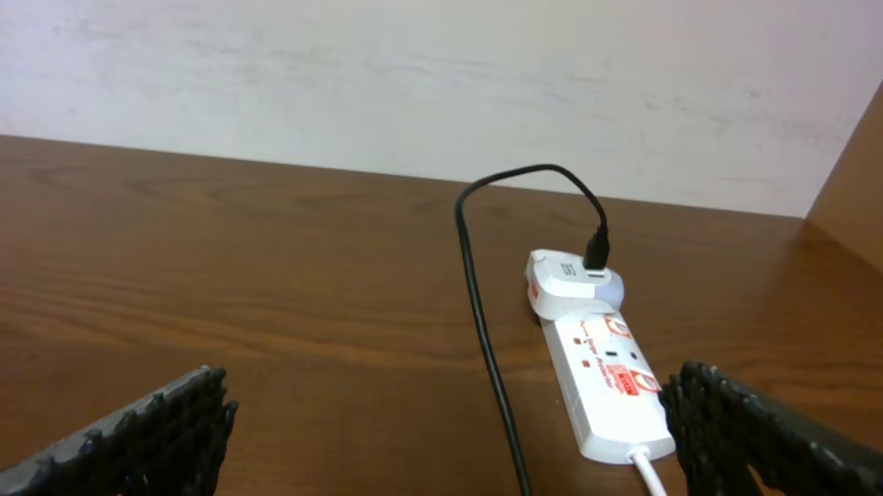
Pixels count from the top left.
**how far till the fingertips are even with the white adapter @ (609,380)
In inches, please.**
7 inches.

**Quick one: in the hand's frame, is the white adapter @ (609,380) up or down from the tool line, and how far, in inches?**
Down by 5 inches.

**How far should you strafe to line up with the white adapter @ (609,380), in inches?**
Right by 5 inches.

